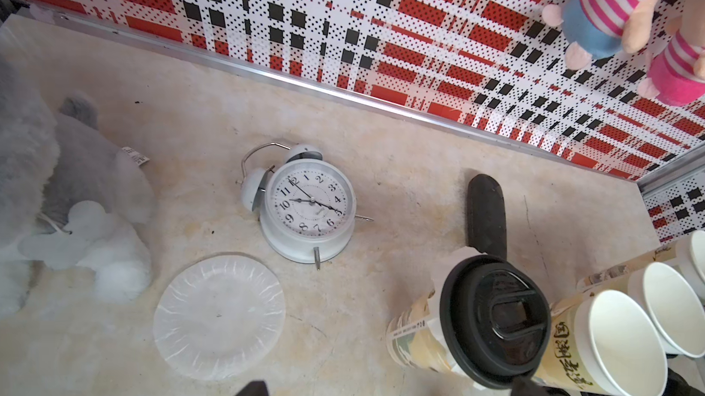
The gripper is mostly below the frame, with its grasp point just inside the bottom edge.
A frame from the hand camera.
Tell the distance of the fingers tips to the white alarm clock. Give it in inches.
roughly 11.0 inches
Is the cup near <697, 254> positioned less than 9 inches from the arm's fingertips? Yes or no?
no
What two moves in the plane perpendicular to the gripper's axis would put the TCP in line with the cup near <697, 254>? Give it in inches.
right by 14.6 inches, then down by 3.6 inches
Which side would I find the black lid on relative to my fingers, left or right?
right
